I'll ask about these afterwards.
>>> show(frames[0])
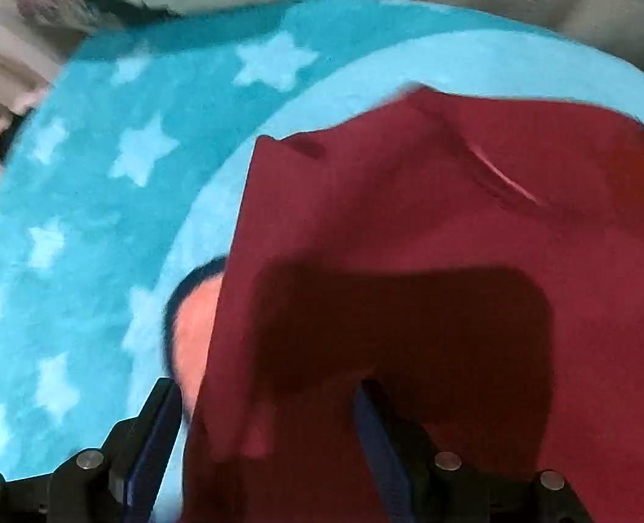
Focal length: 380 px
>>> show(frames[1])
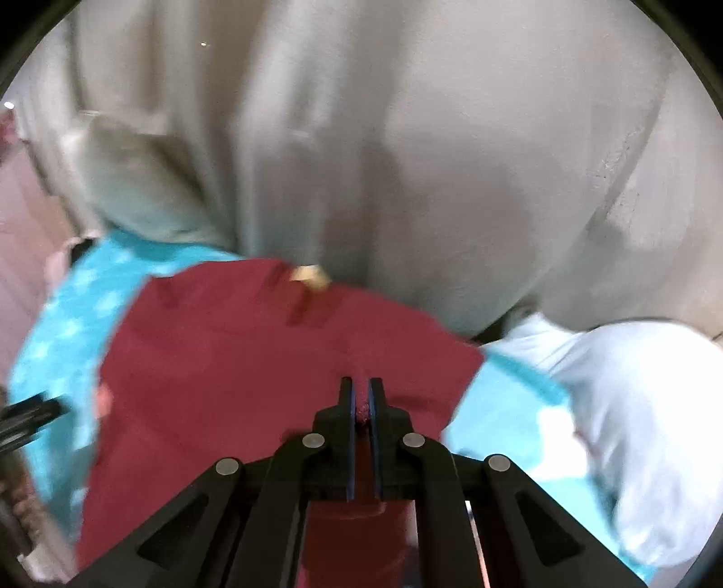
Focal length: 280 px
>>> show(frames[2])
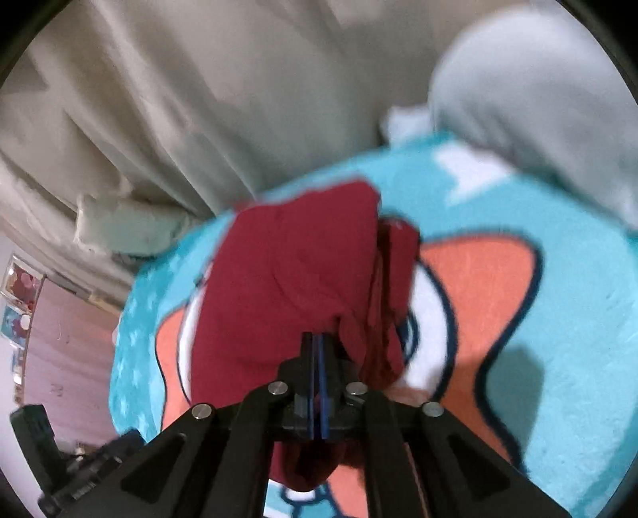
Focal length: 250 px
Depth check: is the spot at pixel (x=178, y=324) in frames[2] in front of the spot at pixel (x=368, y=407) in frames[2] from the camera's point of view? no
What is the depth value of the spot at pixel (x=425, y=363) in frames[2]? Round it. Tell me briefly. It's roughly 15 cm from the lens.
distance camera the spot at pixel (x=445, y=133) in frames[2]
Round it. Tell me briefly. Looks like 22 cm.
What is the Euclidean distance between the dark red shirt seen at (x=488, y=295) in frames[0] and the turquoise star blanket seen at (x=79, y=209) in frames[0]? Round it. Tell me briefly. Looks like 25 cm.
